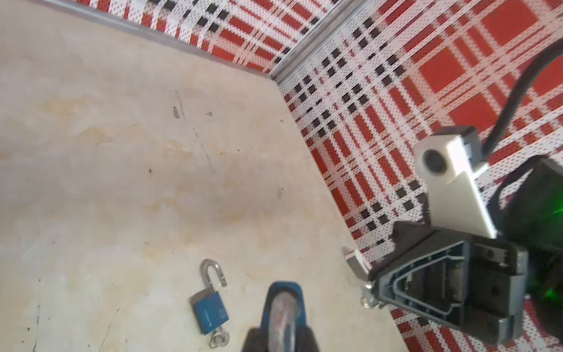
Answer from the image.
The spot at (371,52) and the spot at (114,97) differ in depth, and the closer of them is the spot at (114,97).
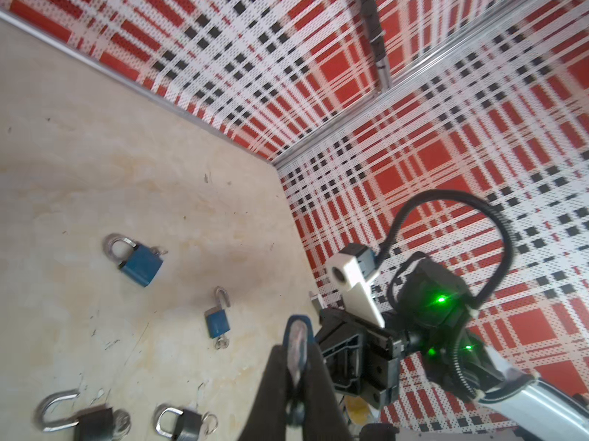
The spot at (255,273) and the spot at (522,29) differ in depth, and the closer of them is the spot at (255,273).
